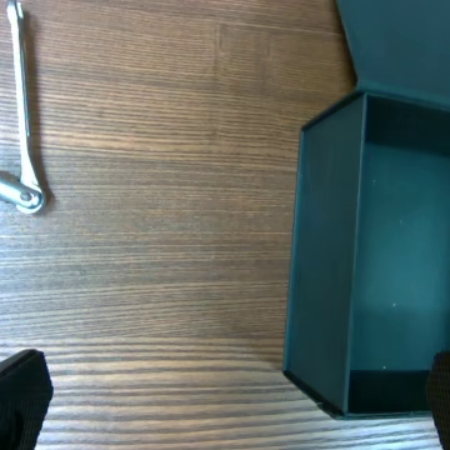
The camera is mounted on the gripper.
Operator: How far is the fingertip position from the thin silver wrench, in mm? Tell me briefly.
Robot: I'd put it at 203 millimeters.
